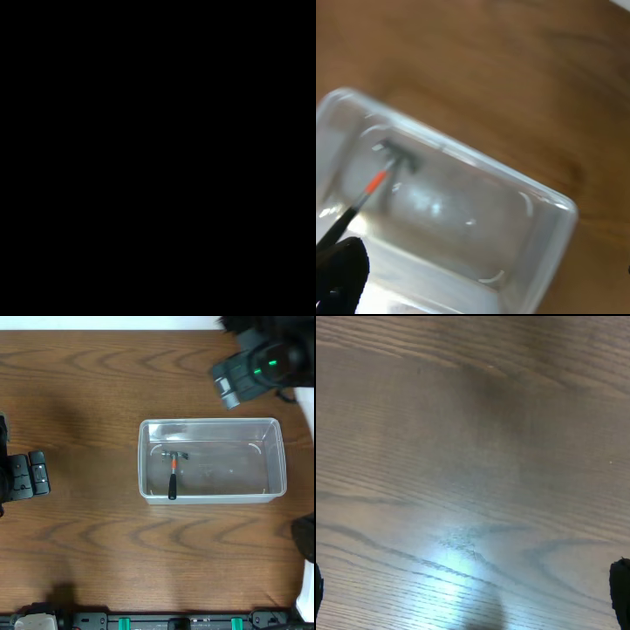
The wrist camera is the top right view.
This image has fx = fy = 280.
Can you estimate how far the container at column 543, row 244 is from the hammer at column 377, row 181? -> 26.5 centimeters.
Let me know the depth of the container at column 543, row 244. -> 42.8 centimeters.
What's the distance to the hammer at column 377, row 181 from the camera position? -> 42.1 centimeters.
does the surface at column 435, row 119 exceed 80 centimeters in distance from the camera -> No.
